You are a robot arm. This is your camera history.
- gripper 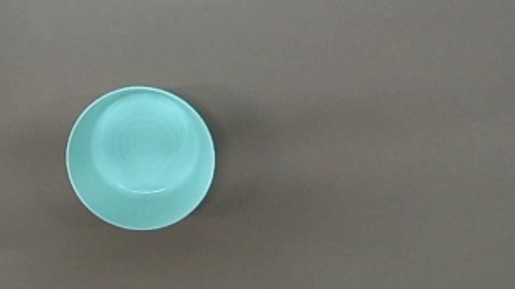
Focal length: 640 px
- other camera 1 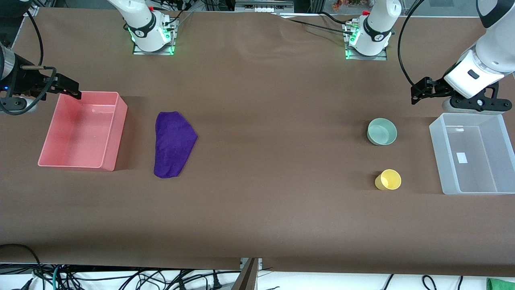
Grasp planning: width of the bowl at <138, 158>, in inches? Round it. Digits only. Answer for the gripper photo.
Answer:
5
